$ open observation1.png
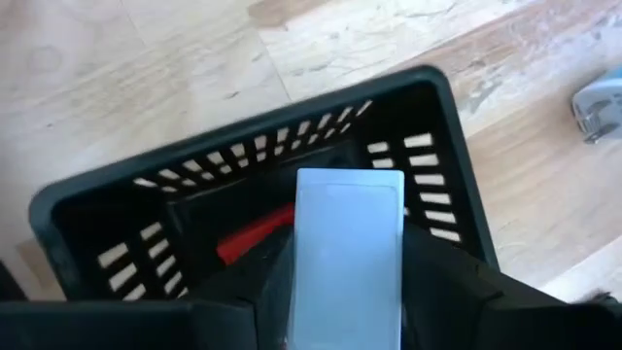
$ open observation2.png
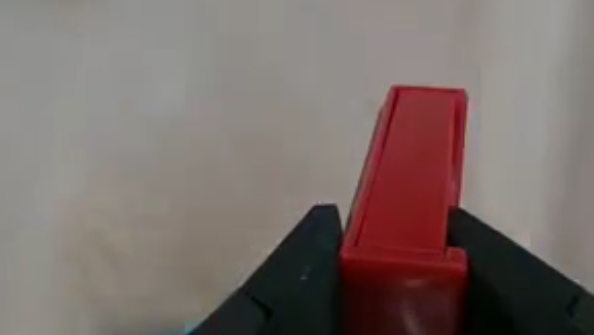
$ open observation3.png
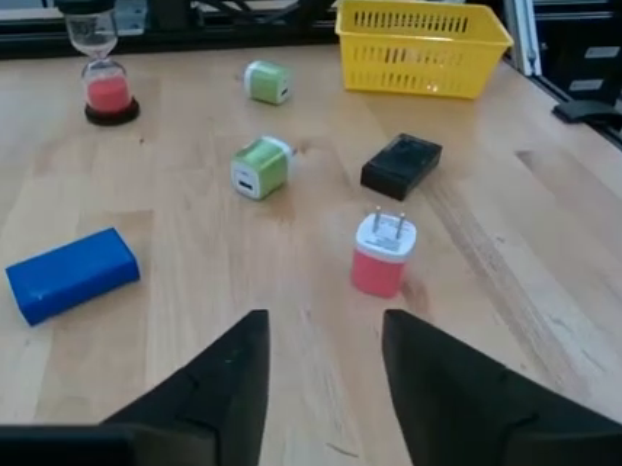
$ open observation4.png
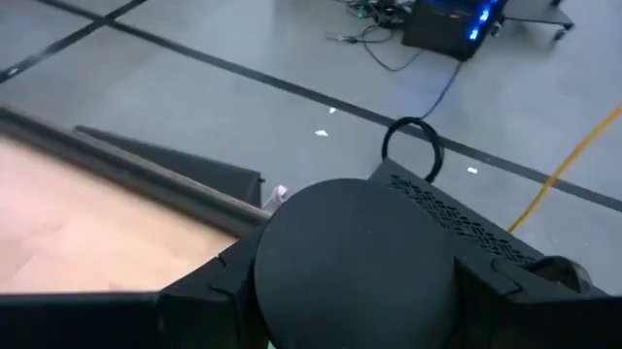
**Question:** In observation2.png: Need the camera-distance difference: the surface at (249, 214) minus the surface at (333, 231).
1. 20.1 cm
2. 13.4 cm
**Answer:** 2. 13.4 cm

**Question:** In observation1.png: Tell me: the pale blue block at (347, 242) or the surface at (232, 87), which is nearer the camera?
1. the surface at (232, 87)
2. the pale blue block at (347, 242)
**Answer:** 2. the pale blue block at (347, 242)

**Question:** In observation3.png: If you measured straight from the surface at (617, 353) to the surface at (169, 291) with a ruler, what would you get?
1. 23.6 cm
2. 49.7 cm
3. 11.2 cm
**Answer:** 1. 23.6 cm

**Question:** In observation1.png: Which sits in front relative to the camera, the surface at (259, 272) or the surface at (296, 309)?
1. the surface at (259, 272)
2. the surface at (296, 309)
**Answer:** 1. the surface at (259, 272)

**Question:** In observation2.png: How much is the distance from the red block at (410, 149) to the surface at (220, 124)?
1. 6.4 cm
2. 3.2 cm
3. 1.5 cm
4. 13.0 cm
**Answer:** 4. 13.0 cm

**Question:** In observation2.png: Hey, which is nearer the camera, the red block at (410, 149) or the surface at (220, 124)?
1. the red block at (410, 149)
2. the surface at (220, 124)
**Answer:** 1. the red block at (410, 149)

